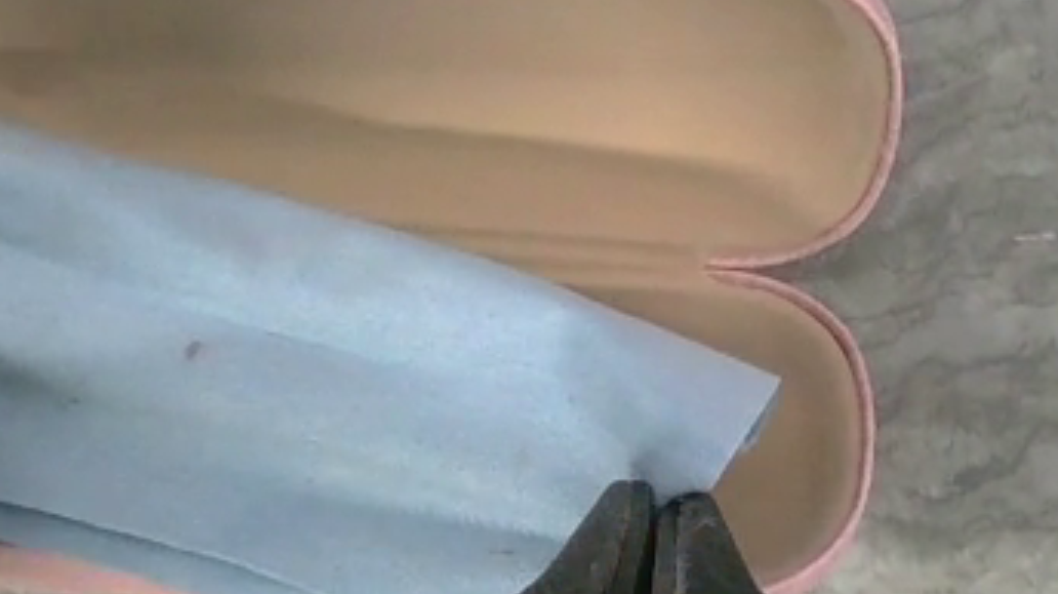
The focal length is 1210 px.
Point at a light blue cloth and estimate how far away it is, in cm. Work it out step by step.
Pixel: (306, 420)
Endpoints: (180, 590), (289, 205)
Apparent size = √((289 - 180)² + (590 - 205)²) = 400 px
True size ≈ 5.5 cm
Distance from the camera = focal length · true size / apparent size = 1210 · 5.5 / 400 = 16.6 cm
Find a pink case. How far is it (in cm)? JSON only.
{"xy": [628, 100], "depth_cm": 18.4}
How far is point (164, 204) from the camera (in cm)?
16.0
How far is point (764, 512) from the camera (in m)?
0.178
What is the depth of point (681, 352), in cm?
15.5
